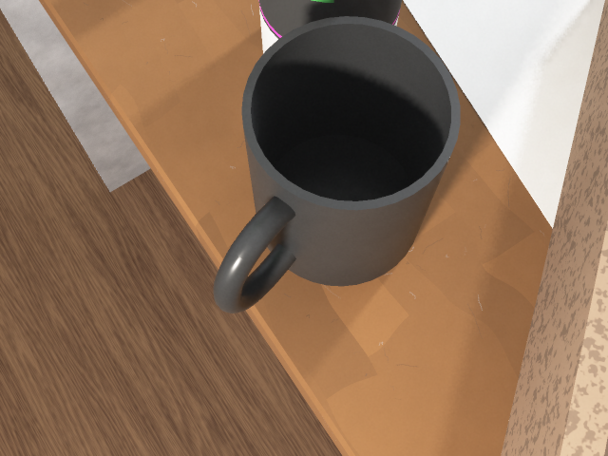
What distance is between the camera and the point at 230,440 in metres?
1.169

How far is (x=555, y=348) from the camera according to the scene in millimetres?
266

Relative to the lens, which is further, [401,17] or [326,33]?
[401,17]

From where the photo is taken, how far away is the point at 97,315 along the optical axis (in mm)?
1235

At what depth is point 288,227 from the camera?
27.3 cm

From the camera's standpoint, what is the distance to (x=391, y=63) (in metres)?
0.277

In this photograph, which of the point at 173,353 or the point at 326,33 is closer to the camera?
the point at 326,33

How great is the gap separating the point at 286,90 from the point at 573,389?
0.477ft

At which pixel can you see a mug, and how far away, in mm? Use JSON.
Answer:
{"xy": [338, 143], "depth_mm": 338}

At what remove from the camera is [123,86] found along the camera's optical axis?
0.352 metres

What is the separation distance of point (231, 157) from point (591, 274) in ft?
0.533

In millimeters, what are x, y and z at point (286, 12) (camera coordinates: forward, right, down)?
(293, -7, -83)

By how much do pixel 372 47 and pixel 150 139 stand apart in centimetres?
11.9

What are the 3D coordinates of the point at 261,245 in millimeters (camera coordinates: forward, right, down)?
(248, -14, 6)

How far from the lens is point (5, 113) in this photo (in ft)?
4.468

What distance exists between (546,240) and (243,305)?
0.138 meters

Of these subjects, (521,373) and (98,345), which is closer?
(521,373)

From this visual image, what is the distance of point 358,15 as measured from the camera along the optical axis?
0.288 meters
